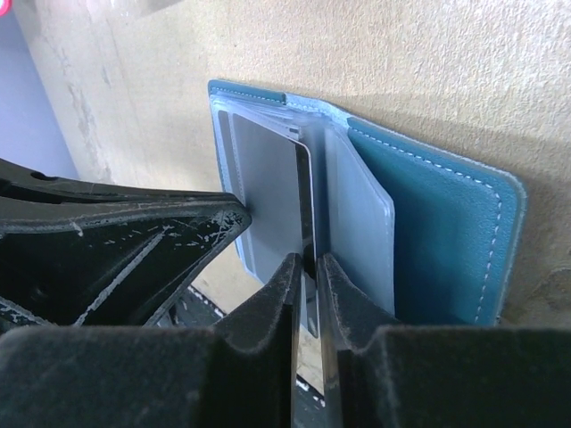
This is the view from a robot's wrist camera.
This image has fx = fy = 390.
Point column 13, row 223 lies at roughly 0.127 metres from the camera.
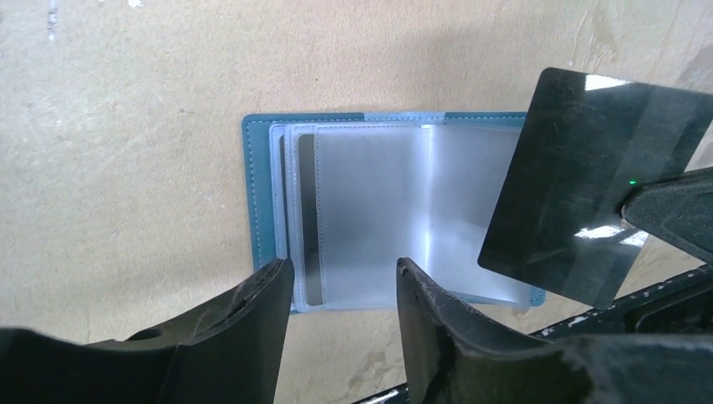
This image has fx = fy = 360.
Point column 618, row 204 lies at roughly 0.130 metres from the camera.
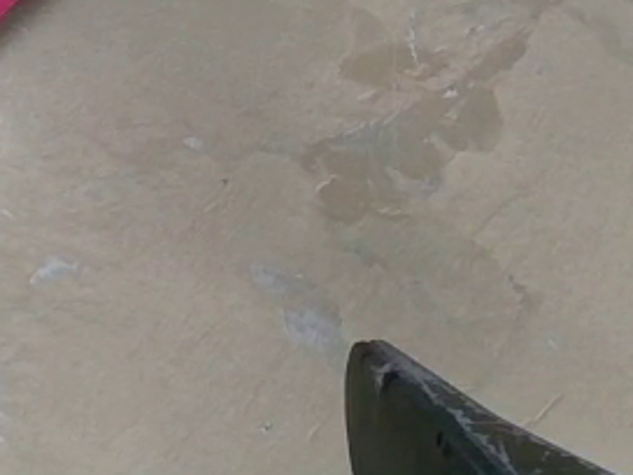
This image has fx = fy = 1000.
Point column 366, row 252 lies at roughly 0.285 metres from the camera.
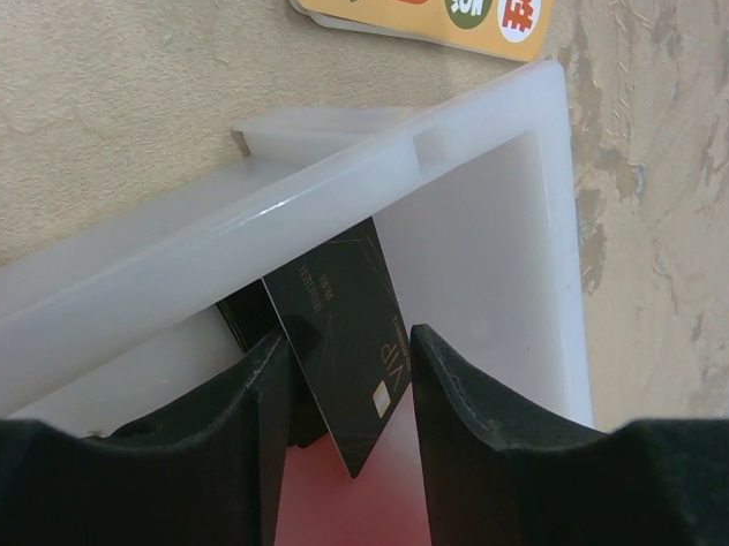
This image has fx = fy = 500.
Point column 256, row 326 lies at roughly 0.147 metres from the camera.
